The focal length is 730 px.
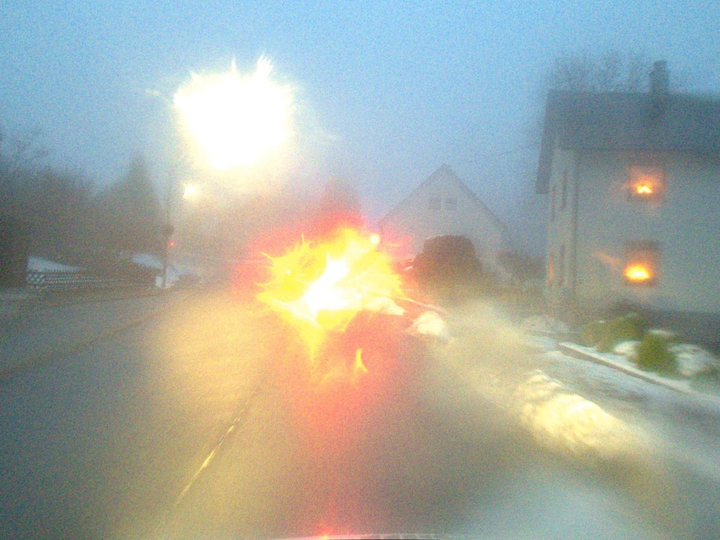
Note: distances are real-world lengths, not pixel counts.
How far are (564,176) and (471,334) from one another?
16.5 meters

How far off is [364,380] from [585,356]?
4488 millimetres

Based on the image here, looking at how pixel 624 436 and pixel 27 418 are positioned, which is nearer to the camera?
pixel 624 436

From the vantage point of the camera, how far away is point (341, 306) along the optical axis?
20.0 meters

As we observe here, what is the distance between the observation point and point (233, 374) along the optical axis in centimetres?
1017

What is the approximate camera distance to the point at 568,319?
58.3 feet

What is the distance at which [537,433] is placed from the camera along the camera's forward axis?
7005 millimetres

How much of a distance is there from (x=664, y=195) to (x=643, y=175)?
37.7 inches

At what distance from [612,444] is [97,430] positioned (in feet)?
14.9

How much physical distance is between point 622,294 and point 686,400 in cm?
1644

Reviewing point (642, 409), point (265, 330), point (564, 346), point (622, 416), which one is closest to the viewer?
point (622, 416)

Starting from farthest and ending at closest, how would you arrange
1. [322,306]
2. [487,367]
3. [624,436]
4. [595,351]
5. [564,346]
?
[322,306] > [564,346] > [595,351] > [487,367] > [624,436]

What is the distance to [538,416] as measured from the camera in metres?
7.17

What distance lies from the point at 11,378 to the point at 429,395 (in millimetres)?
5517

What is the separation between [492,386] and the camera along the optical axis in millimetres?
9289

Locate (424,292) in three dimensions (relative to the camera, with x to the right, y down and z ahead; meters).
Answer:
(2.52, 0.85, 28.52)

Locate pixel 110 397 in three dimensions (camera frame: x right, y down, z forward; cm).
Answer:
(-287, 140, 844)

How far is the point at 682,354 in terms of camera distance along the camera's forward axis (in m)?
9.63

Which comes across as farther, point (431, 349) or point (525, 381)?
point (431, 349)

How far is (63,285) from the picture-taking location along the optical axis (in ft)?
81.2

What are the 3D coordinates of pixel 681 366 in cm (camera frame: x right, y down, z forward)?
(426, 122, 950)

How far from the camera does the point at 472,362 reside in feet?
36.5

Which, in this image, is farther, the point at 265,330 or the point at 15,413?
the point at 265,330
